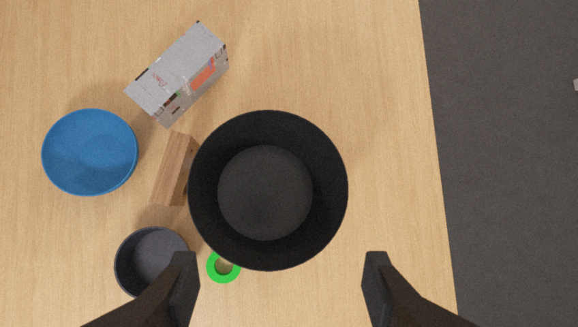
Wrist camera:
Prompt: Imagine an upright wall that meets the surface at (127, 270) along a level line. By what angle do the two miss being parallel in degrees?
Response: 10 degrees.

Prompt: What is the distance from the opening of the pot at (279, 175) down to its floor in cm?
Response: 14.5 centimeters.

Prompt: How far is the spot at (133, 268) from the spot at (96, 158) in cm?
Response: 19.6 centimeters.

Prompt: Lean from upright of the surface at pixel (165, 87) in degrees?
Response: 90 degrees.

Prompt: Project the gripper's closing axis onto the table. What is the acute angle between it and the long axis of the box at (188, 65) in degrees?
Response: 49 degrees.

